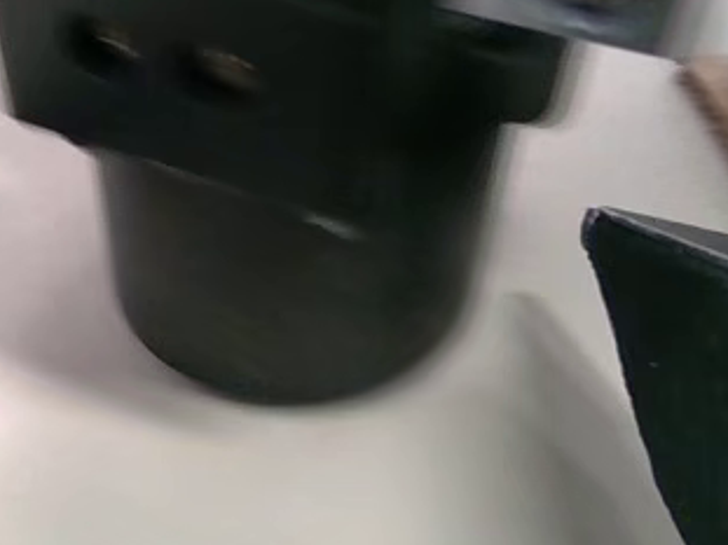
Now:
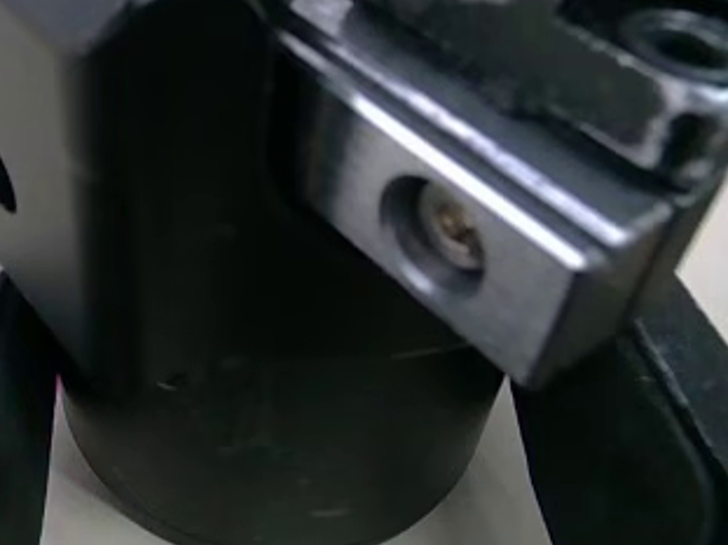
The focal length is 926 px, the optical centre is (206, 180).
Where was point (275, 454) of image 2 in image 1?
[339, 293]
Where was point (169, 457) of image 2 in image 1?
[252, 321]
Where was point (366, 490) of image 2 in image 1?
[413, 308]
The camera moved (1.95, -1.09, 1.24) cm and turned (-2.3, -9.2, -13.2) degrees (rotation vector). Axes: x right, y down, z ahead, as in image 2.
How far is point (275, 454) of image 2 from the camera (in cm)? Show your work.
Same point in image 1: (339, 293)
Lens distortion: small
Corrected for the turn = (339, 293) rotated by (2.3, 9.2, 13.2) degrees = (467, 304)
Parallax in x = 467 - 275 = 192 px
Pixels from centre = 467 - 206 = 261 px
Depth = (focal length * move right - pixels from centre * move ahead) / parallax = (926 * 1.95 - 261 * 1.24) / 192 = (1805.7 - 323.64) / 192 = 1482.06 / 192 = 7.7 cm
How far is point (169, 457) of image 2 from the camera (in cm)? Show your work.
Same point in image 1: (252, 321)
Lens distortion: small
Corrected for the turn = (252, 321) rotated by (2.3, 9.2, 13.2) degrees = (372, 310)
Parallax in x = 372 - 169 = 203 px
Pixels from centre = 372 - 206 = 166 px
Depth = (focal length * move right - pixels from centre * move ahead) / parallax = (926 * 1.95 - 166 * 1.24) / 203 = (1805.7 - 205.84) / 203 = 1599.86 / 203 = 7.9 cm
